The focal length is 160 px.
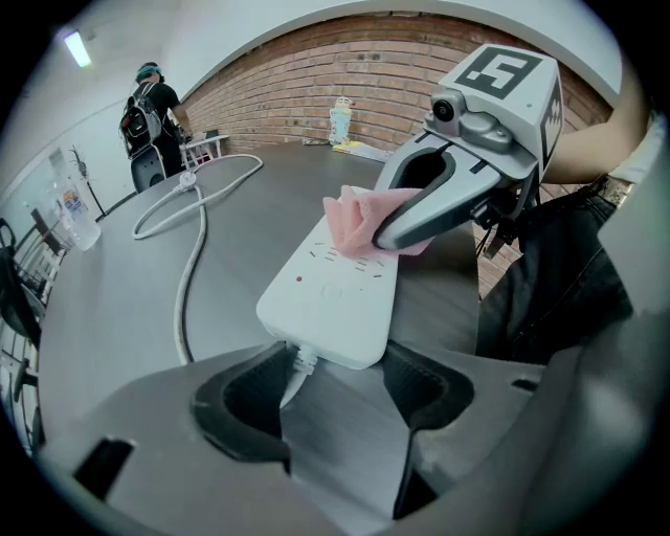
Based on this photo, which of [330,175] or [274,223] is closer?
[274,223]

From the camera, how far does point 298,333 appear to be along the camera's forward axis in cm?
10.2

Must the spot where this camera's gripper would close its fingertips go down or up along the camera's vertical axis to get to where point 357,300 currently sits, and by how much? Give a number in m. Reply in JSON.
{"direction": "up", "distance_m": 0.030}

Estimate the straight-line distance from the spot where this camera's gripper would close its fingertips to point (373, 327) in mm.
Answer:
27

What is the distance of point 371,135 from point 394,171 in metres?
0.728

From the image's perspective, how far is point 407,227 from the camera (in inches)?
4.11

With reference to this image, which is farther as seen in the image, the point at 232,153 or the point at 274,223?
the point at 232,153

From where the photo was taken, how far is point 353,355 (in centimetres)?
8.2

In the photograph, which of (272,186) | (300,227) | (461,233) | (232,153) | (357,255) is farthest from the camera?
(232,153)

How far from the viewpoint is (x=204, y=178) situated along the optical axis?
1.002 ft

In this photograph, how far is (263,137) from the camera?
978 mm

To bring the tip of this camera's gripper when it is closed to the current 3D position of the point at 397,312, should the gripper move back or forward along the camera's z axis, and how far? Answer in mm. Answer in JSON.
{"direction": "forward", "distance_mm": 20}

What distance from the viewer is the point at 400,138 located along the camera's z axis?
0.551 meters

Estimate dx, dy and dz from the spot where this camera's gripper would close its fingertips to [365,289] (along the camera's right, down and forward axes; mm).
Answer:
(14, -37, 0)

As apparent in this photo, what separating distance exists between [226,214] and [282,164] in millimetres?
255

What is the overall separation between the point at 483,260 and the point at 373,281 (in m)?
0.859

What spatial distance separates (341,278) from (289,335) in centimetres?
5.5

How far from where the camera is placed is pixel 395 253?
13.8cm

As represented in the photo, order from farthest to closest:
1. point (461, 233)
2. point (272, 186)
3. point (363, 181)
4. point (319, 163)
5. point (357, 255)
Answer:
1. point (319, 163)
2. point (363, 181)
3. point (272, 186)
4. point (461, 233)
5. point (357, 255)

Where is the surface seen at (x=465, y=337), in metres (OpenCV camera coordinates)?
(0.121, 0.067, 0.116)

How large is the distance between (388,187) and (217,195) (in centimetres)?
27.9

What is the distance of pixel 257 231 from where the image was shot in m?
0.183

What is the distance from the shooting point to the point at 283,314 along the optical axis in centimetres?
9.7

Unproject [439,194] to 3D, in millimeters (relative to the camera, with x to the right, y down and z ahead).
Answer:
(72, -50, 93)

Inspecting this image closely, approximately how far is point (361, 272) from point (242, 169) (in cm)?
43.4

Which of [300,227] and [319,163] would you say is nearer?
[300,227]

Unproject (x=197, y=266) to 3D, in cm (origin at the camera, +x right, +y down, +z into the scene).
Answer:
(-14.9, 0.0, 14.0)
